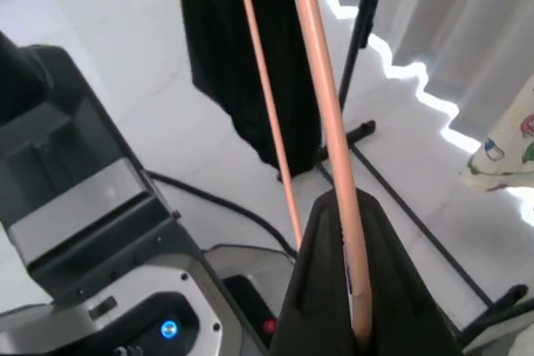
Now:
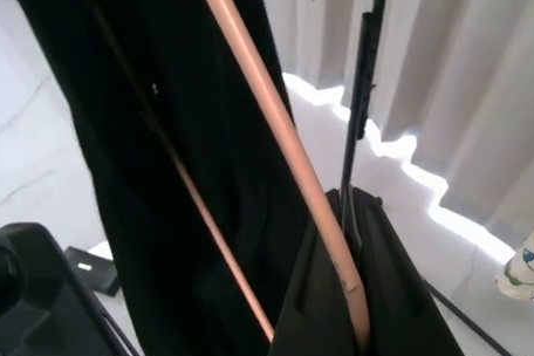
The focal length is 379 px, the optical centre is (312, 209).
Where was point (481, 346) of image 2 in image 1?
[444, 264]
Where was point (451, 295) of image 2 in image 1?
[425, 218]
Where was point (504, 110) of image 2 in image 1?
[506, 42]
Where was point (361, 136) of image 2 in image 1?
[364, 45]
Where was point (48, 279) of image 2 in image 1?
[69, 90]
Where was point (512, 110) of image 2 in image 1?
[514, 43]
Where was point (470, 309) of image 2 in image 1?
[440, 232]
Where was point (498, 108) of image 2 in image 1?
[501, 40]
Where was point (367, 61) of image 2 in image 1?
out of view
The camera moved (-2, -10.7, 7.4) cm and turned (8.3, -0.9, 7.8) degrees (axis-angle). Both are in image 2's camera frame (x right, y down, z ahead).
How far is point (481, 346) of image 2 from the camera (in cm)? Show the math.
Match in image 1: (444, 264)
Lens distortion: small
Corrected for the turn = (444, 264) rotated by (-8.3, 0.9, -7.8) degrees = (465, 302)
Shift in y = 302 − 346 = -44 px
Pixels from centre = 302 − 209 = 93 px
Depth = (focal length × move down − pixels from centre × move ahead) / shift = (379 × (-10.7) − 93 × 7.4) / (-44) = (-4055.3 − 688.2) / (-44) = -4743.5 / (-44) = 107.8 cm
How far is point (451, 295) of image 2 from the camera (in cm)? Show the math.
Match in image 1: (425, 218)
Lens distortion: small
Corrected for the turn = (425, 218) rotated by (-8.3, 0.9, -7.8) degrees = (437, 257)
Shift in y = 257 − 295 = -38 px
Pixels from centre = 257 − 209 = 48 px
Depth = (focal length × move down − pixels from centre × move ahead) / shift = (379 × (-10.7) − 48 × 7.4) / (-38) = (-4055.3 − 355.2) / (-38) = -4410.5 / (-38) = 116.1 cm
